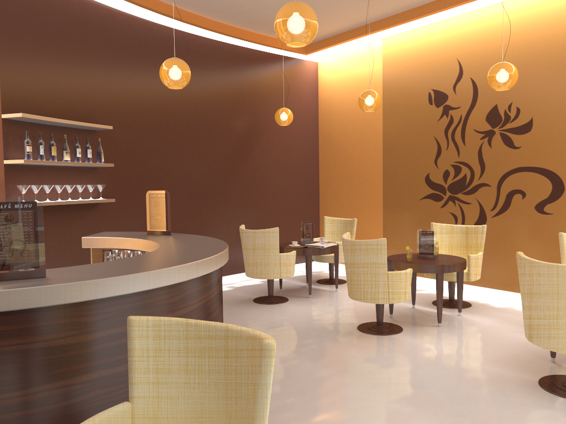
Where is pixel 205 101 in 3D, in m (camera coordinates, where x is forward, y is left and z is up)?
(7.46, 1.17, 1.68)

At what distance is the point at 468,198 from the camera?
22.4 feet

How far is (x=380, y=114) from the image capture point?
799cm

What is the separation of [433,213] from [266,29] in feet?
12.7

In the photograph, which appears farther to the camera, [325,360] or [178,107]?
[178,107]

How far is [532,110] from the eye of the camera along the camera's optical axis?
6.11 metres

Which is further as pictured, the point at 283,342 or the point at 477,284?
the point at 477,284

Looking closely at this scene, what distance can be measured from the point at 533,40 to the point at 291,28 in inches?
169

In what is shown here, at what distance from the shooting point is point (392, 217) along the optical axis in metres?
7.90

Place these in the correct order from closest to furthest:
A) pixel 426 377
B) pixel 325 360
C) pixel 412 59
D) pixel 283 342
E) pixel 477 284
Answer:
pixel 426 377, pixel 325 360, pixel 283 342, pixel 477 284, pixel 412 59

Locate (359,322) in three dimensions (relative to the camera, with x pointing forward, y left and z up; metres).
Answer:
(5.47, -0.85, -1.24)

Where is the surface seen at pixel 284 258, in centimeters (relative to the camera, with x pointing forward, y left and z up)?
(625, -2, -60)

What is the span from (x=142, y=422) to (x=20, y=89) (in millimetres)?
4209

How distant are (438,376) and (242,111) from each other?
5.38 m

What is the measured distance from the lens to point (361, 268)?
491 cm

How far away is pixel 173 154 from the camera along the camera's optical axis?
7025 mm

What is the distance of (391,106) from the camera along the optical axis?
7.81m

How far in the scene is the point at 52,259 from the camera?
5387 mm

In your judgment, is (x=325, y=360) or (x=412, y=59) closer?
(x=325, y=360)

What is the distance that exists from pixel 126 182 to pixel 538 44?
5446mm

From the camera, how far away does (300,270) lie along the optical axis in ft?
28.8

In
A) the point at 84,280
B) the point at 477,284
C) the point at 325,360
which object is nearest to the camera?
the point at 84,280

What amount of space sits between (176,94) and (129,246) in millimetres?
3367
